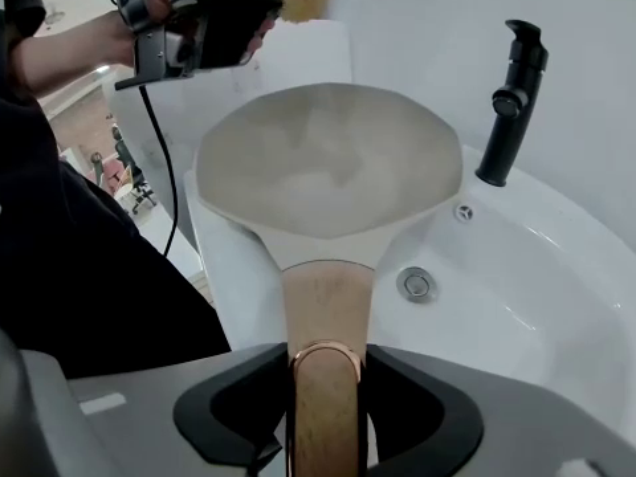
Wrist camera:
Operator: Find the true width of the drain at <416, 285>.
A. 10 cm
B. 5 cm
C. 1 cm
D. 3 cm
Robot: B.
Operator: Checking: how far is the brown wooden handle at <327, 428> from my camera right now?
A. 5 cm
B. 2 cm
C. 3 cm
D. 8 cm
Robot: D.
